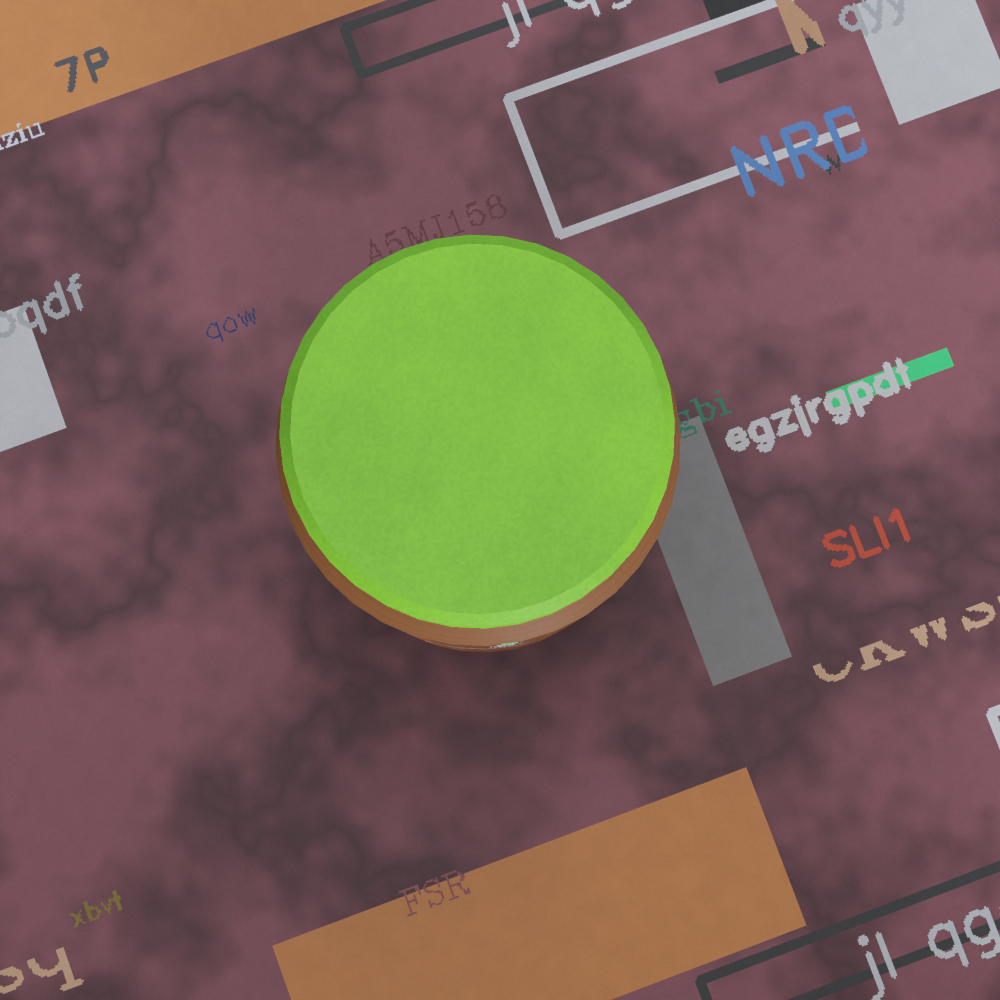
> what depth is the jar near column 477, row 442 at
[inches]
11.5
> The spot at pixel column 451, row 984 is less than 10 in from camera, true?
no
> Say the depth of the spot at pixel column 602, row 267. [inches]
16.9
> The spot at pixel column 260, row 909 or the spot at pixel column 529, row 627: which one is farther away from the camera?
spot at pixel column 260, row 909
